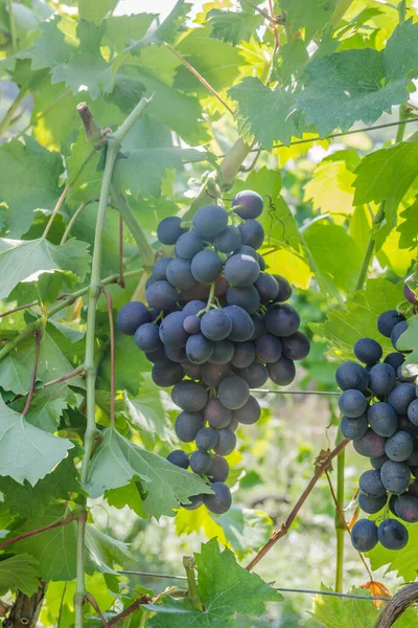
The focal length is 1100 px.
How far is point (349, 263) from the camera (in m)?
0.989
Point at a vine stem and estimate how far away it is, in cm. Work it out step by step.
Position in the image: (297, 506)
Edges: (250, 570), (345, 439)
Size in the image = √((345 − 250)² + (570 − 439)²) = 162 px
Actual size ≈ 12.1 cm
Distance = focal length × actual size / size in the image = 1100 × 12.1 / 162 = 82.2 cm
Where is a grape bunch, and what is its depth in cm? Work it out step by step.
Position in the image: (214, 332)
Edges: (211, 511), (217, 206)
Size in the image = √((217 − 211)² + (511 − 206)²) = 305 px
Actual size ≈ 20.5 cm
Distance = focal length × actual size / size in the image = 1100 × 20.5 / 305 = 73.9 cm
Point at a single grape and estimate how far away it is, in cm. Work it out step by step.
Position in the image: (173, 331)
Edges: (172, 312), (173, 348)
Size in the image = √((173 − 172)² + (348 − 312)²) = 36 px
Actual size ≈ 2.3 cm
Distance = focal length × actual size / size in the image = 1100 × 2.3 / 36 = 70.3 cm
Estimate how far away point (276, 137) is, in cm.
77.4
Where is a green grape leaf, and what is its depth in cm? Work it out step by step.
Position in the image: (216, 593)
Edges: (149, 621), (260, 578)
Size in the image = √((260 − 149)² + (621 − 578)²) = 119 px
Actual size ≈ 7.7 cm
Distance = focal length × actual size / size in the image = 1100 × 7.7 / 119 = 71.2 cm
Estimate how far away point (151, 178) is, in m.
0.791
